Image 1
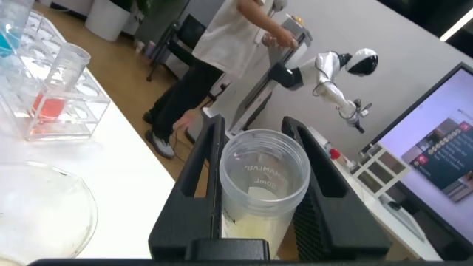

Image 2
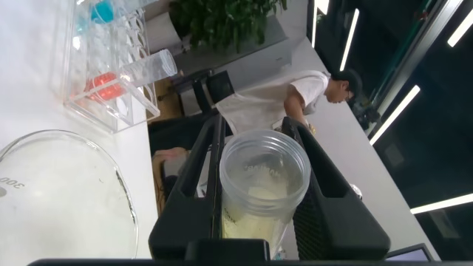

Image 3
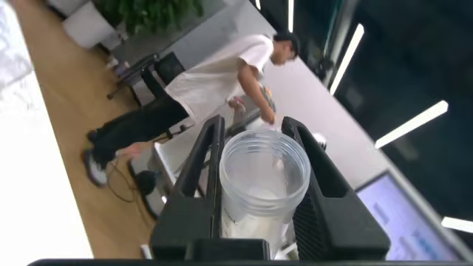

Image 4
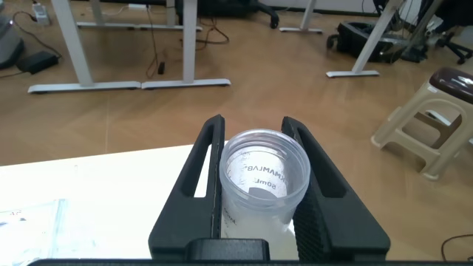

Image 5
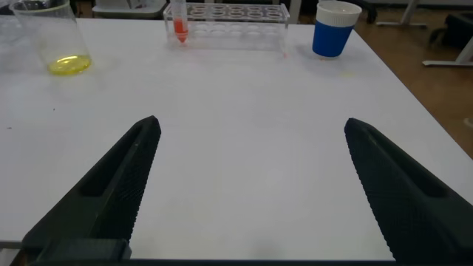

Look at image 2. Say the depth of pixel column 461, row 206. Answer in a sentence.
In camera coordinates, pixel column 461, row 206 has a depth of 3.62 metres.
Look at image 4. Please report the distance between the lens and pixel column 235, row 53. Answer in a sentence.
From the lens, pixel column 235, row 53 is about 2.06 metres away.
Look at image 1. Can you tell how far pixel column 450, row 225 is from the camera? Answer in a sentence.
The z-distance from the camera to pixel column 450, row 225 is 2.15 metres.
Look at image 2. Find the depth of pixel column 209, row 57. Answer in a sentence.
Judging by eye, pixel column 209, row 57 is 3.35 metres from the camera.
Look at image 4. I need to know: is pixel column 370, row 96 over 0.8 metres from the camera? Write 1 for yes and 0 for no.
1
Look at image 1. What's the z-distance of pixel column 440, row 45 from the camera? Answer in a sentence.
Judging by eye, pixel column 440, row 45 is 2.44 metres from the camera.
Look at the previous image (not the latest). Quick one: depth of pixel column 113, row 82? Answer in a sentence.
The distance from the camera to pixel column 113, row 82 is 1.50 metres.
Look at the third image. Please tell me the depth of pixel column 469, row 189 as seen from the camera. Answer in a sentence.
The camera is separated from pixel column 469, row 189 by 3.80 metres.
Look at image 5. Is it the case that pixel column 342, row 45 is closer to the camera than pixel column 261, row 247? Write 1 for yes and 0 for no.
0
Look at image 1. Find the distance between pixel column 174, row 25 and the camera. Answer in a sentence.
Pixel column 174, row 25 has a depth from the camera of 2.50 metres.
